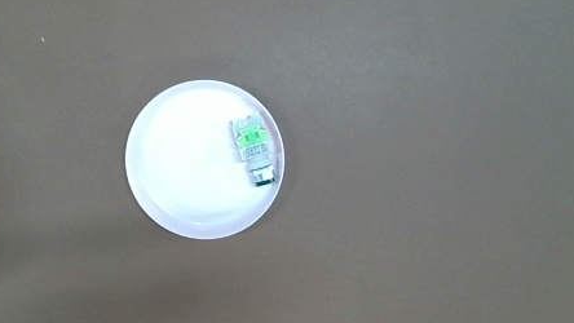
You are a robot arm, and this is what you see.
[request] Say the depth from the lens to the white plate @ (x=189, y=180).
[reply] It's about 597 mm away.
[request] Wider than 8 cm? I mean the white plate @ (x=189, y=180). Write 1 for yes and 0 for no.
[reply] 1
